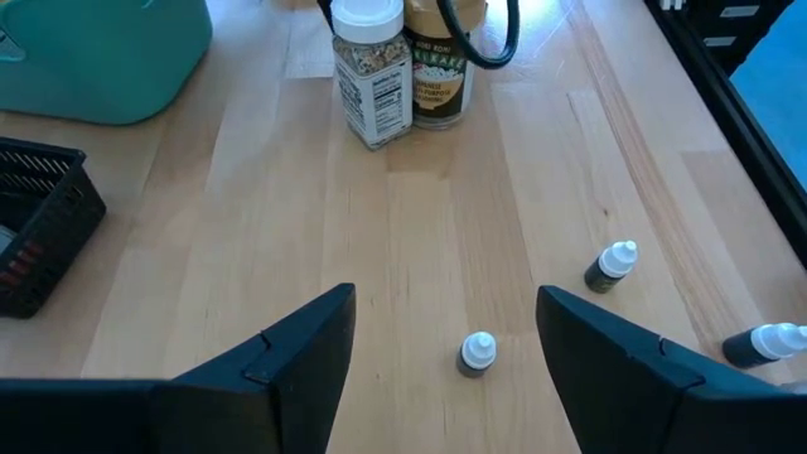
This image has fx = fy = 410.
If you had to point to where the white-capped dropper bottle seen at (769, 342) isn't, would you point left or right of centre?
Left

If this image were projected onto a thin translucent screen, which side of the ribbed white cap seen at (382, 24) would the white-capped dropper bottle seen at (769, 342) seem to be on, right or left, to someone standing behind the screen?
Left

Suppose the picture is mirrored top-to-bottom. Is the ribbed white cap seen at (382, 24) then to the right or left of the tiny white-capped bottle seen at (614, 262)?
Left

